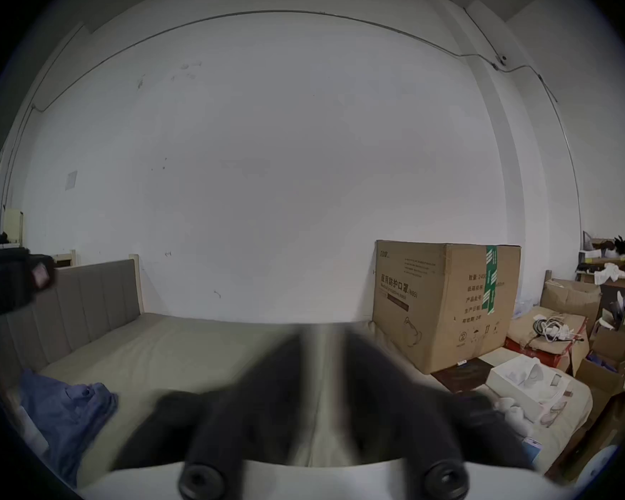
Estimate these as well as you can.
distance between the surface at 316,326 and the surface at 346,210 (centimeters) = 68.4
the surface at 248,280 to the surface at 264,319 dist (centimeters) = 24.3
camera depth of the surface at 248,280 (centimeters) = 109.8
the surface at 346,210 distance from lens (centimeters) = 113.3
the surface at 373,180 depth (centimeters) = 113.3
